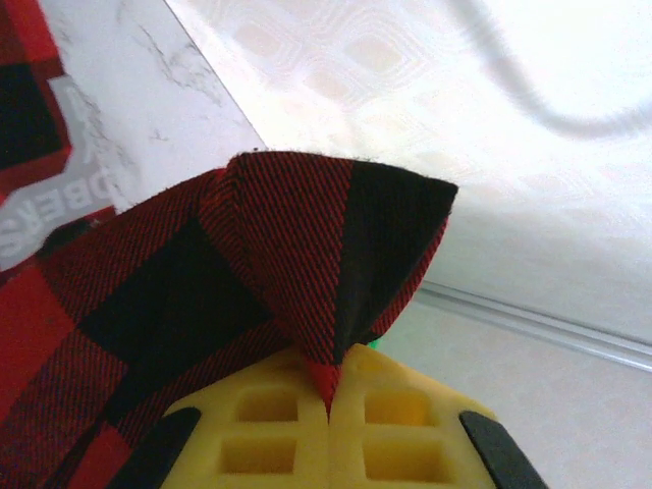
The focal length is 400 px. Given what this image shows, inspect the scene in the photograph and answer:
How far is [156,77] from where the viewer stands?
0.232m

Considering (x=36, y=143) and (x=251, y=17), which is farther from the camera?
(x=251, y=17)

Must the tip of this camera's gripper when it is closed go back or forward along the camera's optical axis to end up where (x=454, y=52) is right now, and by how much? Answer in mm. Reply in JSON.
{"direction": "forward", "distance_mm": 89}

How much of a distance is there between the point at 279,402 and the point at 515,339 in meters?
0.639

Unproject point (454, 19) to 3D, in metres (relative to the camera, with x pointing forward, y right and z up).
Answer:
(0.167, 0.055, 0.094)

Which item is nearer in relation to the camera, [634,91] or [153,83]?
[634,91]

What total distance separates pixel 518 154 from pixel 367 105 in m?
0.096

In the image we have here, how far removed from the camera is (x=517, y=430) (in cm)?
58.2

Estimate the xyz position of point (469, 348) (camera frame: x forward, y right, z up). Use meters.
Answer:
(0.632, 0.230, -0.169)

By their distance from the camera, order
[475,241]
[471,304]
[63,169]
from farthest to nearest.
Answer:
[471,304] → [475,241] → [63,169]

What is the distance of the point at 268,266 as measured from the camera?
0.070 metres

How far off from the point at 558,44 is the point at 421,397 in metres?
0.161

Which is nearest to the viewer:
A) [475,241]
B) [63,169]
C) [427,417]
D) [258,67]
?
[427,417]

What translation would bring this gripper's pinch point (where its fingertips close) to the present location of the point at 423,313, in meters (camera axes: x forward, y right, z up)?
(0.572, 0.164, -0.088)

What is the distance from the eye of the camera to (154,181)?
0.252 m

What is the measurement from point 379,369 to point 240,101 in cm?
27.2

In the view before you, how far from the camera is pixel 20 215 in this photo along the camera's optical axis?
18.2 centimetres

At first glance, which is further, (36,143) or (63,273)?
(36,143)

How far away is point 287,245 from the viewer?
2.68 inches

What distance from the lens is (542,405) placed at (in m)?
0.583

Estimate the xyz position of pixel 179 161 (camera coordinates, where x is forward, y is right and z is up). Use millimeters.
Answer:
(269, -98, 55)

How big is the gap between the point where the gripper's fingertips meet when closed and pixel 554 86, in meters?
0.168

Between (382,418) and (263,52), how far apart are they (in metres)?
0.226

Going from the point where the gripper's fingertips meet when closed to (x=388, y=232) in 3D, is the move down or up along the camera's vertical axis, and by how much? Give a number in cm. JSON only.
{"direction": "up", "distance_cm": 3.1}

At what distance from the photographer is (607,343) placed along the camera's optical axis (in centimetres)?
56.2

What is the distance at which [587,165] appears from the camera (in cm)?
22.6
